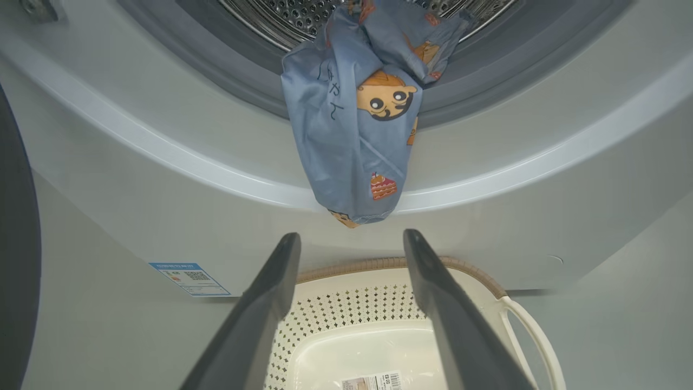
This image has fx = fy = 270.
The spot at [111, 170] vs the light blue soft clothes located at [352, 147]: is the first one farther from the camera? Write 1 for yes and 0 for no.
1
